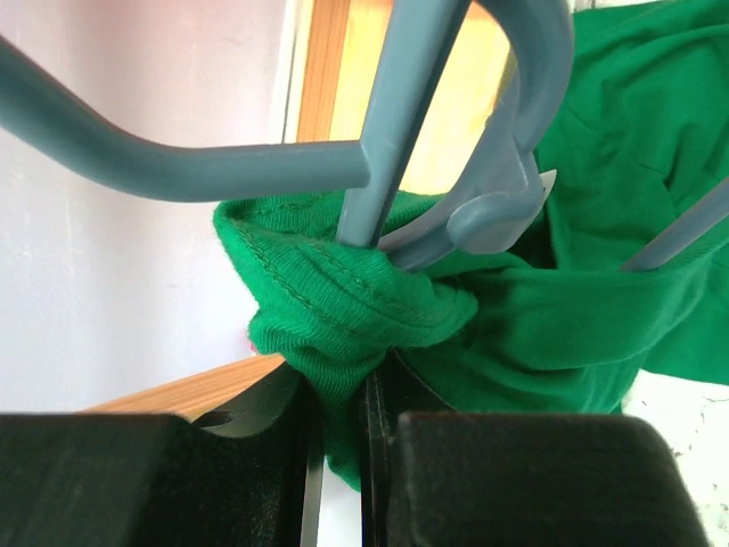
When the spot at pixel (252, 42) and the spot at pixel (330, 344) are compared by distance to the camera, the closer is the spot at pixel (330, 344).
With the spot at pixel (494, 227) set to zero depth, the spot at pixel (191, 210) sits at 48.0 centimetres.
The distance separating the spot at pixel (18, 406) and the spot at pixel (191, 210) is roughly 30.1 centimetres.
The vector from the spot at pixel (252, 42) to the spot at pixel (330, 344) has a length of 54.7 centimetres.
